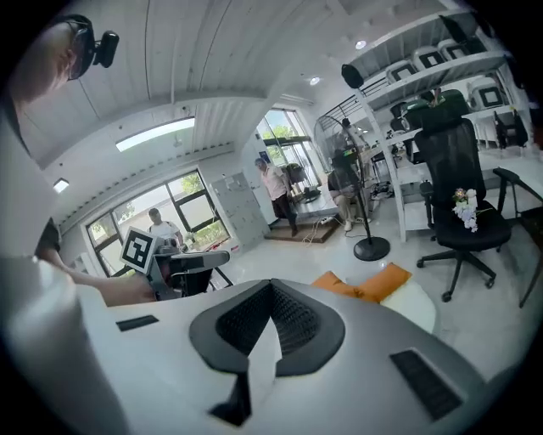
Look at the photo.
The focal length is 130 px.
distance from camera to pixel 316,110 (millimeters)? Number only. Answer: 6180
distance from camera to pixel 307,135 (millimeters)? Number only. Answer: 6517
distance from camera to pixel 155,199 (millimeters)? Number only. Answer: 2879
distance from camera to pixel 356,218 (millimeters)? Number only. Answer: 1868
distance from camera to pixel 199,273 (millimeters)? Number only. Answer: 221
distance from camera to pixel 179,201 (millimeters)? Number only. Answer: 3187
